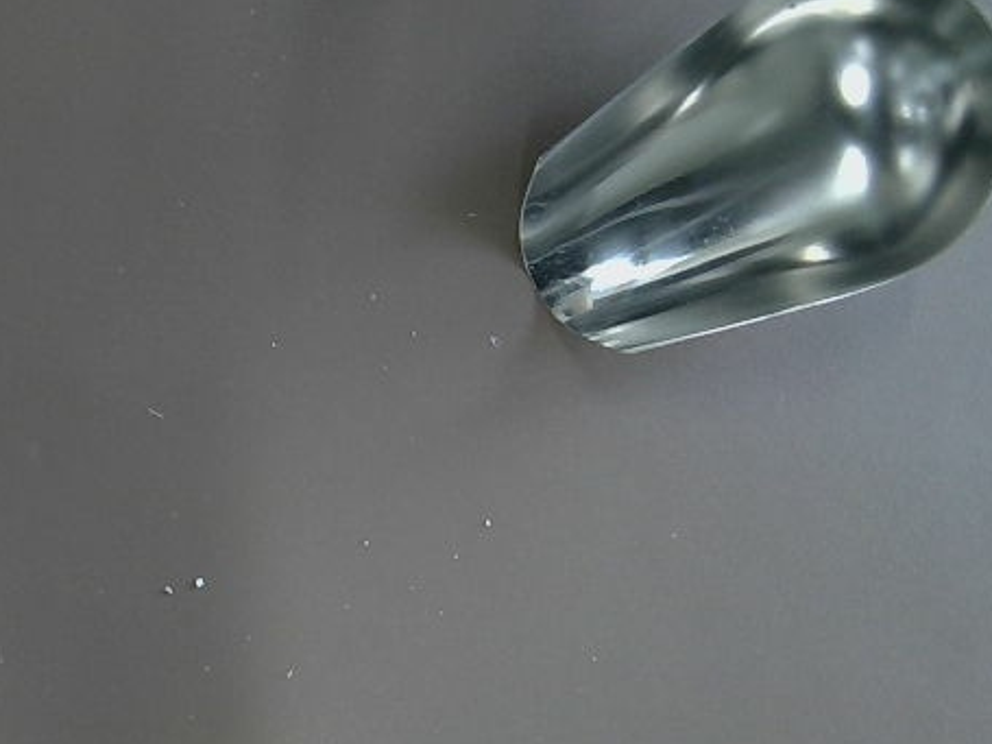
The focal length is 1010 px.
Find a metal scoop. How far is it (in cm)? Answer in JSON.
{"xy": [820, 142], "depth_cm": 31.5}
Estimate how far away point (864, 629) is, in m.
0.36
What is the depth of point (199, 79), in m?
0.34
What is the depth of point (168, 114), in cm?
34.1
